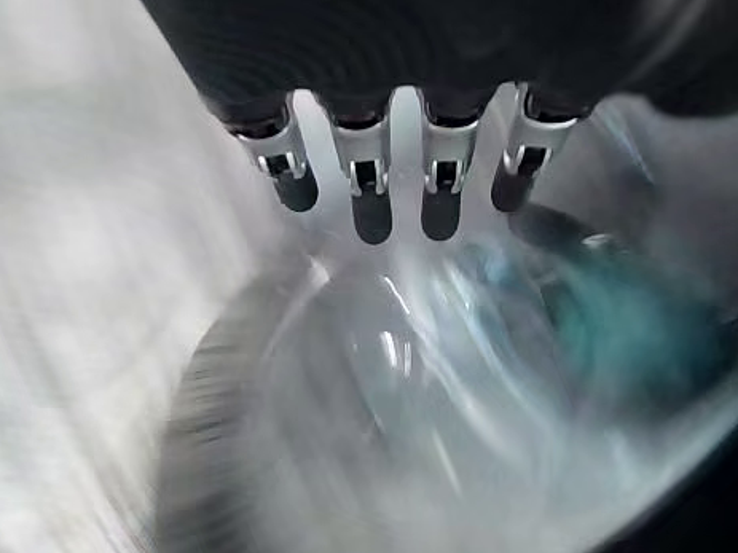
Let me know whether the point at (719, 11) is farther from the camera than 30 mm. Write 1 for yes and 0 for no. 1
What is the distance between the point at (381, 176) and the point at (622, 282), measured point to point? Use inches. 6.7 in.
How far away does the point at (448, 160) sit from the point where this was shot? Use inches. 5.9 in.
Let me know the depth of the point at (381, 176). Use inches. 6.5 in.
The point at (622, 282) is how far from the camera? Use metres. 0.264 m.
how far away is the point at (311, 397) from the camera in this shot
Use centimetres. 35.4 cm.
